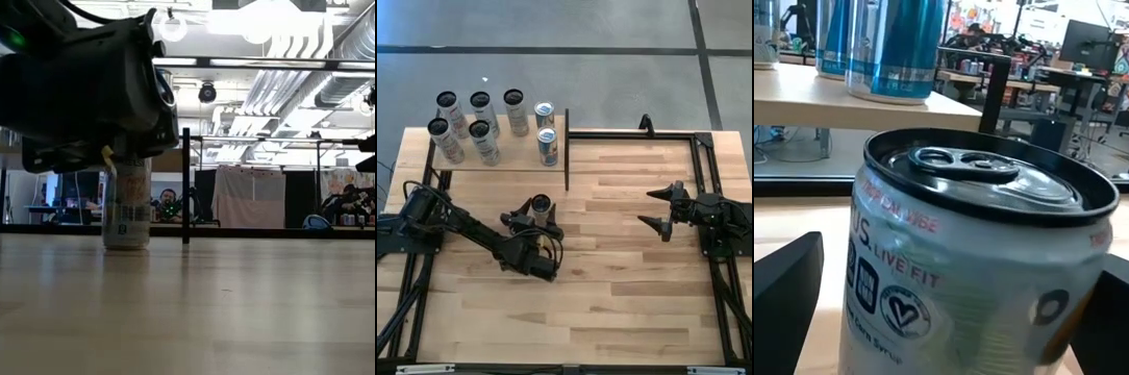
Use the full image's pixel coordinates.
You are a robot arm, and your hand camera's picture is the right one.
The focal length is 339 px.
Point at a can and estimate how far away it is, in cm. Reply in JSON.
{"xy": [974, 264], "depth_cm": 6.0}
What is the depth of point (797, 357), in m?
0.086
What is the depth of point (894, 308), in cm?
6.9
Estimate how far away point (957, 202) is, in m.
0.060
